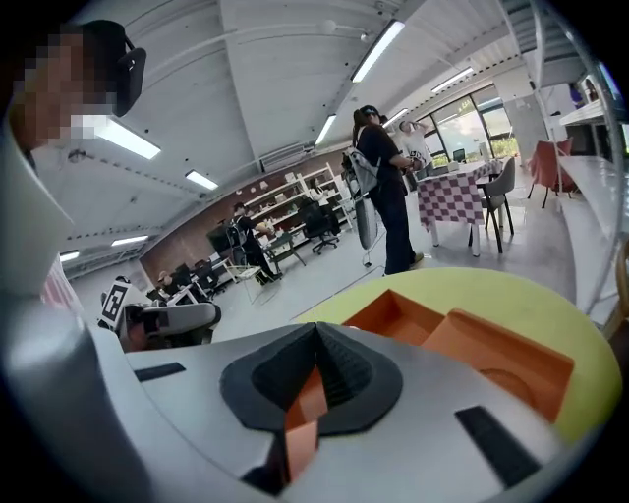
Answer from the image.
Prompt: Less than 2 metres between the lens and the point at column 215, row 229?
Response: no

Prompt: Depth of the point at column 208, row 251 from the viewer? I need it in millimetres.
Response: Somewhere near 4482 millimetres.

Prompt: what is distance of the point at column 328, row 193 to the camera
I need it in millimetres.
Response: It's about 4702 millimetres away.

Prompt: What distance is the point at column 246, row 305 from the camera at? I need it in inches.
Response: Roughly 97.0 inches.

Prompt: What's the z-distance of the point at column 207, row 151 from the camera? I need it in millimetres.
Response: It's about 2273 millimetres away.

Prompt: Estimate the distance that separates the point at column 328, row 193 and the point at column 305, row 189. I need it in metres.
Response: ~0.821 metres

